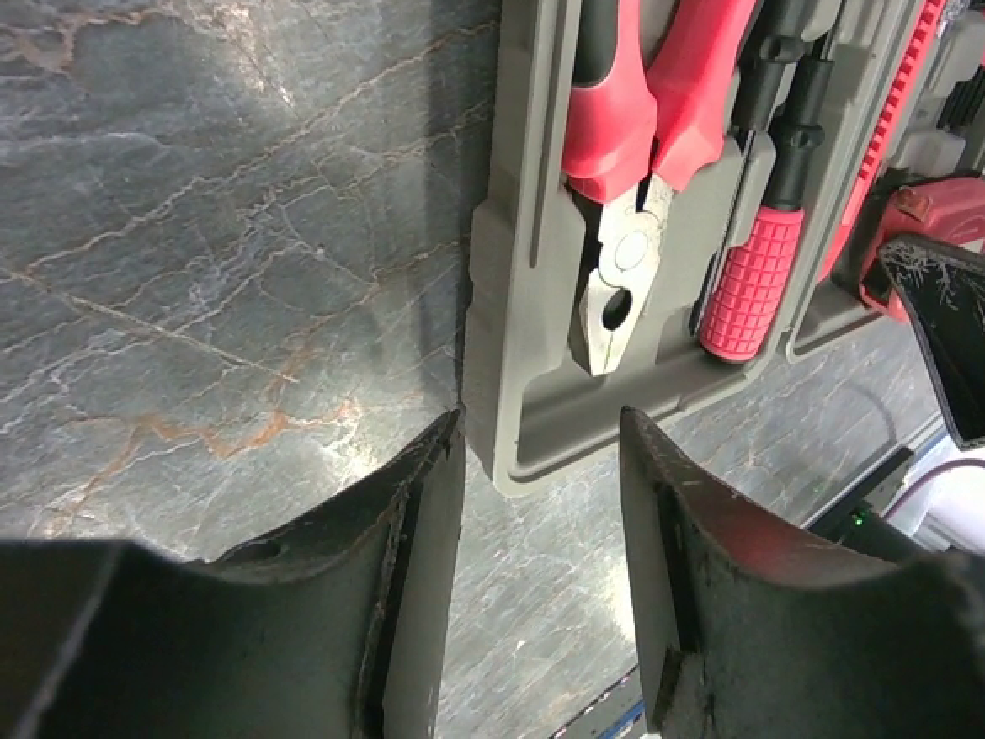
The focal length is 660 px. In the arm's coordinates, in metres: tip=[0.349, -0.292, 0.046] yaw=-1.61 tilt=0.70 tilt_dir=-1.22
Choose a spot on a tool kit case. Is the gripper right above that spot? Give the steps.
Tool kit case: at (945, 56)
Going straight down, the gripper lands at: (509, 397)
Gap right in the image ~ 0.189 m
Gap up in the image ~ 0.050 m
Image right, in the arm's axes = (cos(yaw), sin(yaw)) = (cos(-1.61), sin(-1.61)) = (-0.039, -0.999)
Image up, in the arm's axes = (-sin(yaw), cos(yaw)) = (0.999, -0.039)
Move = gap right * image right + gap up * image up = 0.189 * (-0.039, -0.999) + 0.050 * (0.999, -0.039) = (0.043, -0.191) m
Goal = tip + move = (0.349, -0.292) + (0.043, -0.191) = (0.392, -0.483) m
Distance to move = sqrt(0.043**2 + (-0.191)**2) = 0.196 m
Lined up (within 0.02 m)? 0.196 >= 0.02, so no
